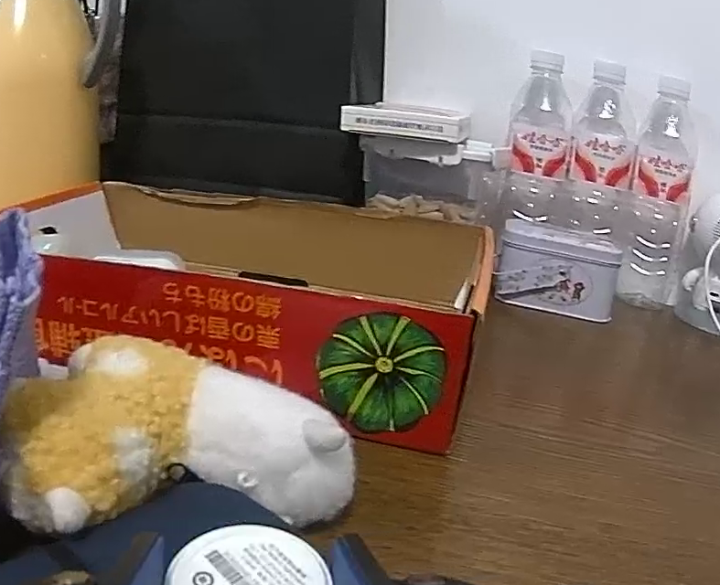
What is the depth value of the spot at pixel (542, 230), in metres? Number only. 0.589
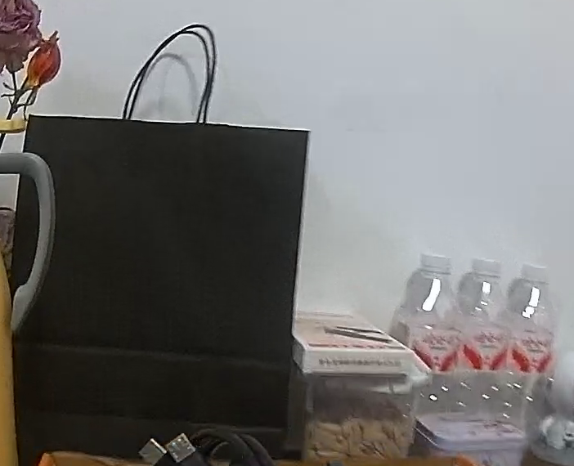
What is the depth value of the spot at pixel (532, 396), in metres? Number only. 0.651
